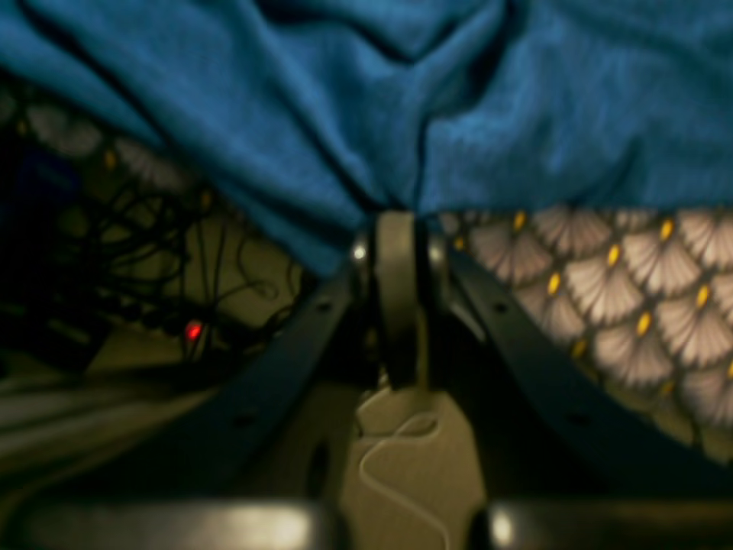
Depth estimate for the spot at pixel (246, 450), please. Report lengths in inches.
2.1 in
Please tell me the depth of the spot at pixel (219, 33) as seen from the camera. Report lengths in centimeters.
14.7 cm
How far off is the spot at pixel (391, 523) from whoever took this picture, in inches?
31.5 in
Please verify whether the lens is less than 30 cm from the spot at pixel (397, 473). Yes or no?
No
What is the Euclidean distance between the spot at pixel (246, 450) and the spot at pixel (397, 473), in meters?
0.842 m
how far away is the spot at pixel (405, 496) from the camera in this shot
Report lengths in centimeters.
80.4 cm
